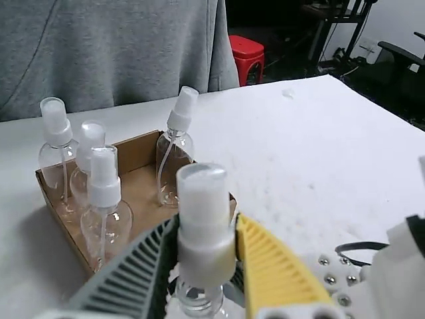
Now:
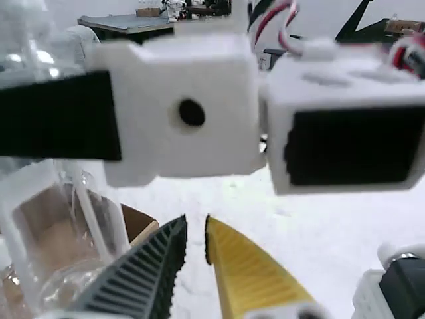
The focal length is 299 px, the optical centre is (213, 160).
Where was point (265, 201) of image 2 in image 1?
[333, 209]
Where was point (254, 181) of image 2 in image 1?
[327, 184]
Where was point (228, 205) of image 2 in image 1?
[295, 199]
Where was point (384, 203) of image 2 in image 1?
out of view
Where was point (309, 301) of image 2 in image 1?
on the gripper
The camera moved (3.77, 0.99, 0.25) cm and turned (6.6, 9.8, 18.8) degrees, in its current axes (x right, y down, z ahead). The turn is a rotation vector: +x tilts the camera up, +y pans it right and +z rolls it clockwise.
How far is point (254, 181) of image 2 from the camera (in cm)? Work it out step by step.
Same point in image 1: (327, 184)
Lens distortion: small
Corrected for the turn = (327, 184) rotated by (-6.6, -9.8, -18.8) degrees = (280, 188)
Shift in x = 280 − 254 = 26 px
Pixels from centre = 280 − 213 = 67 px
Depth = (focal length × move right − pixels from centre × move ahead) / shift = (299 × 3.77 − 67 × 0.25) / 26 = (1127.23 − 16.75) / 26 = 1110.48 / 26 = 42.7 cm
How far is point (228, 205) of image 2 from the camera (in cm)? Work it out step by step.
Same point in image 1: (295, 199)
Lens distortion: small
Corrected for the turn = (295, 199) rotated by (-6.6, -9.8, -18.8) degrees = (257, 212)
Shift in x = 257 − 228 = 29 px
Pixels from centre = 257 − 213 = 44 px
Depth = (focal length × move right − pixels from centre × move ahead) / shift = (299 × 3.77 − 44 × 0.25) / 29 = (1127.23 − 11) / 29 = 1116.23 / 29 = 38.5 cm
